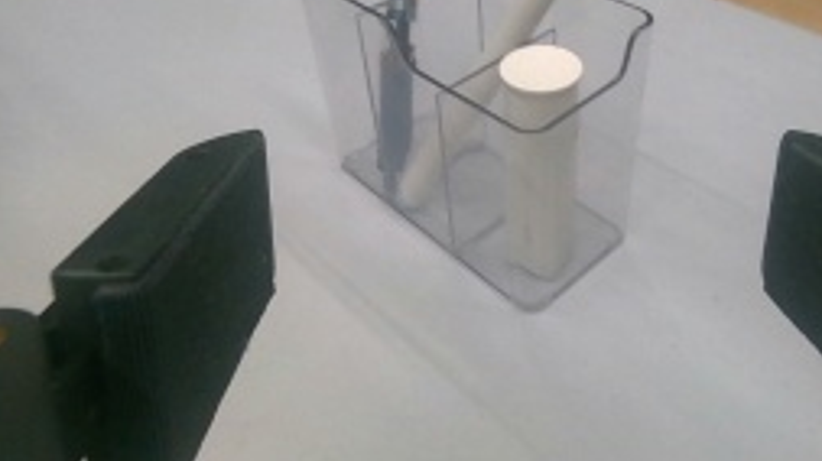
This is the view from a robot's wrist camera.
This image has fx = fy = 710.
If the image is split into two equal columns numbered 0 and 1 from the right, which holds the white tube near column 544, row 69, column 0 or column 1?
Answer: column 0
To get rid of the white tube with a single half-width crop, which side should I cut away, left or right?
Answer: right
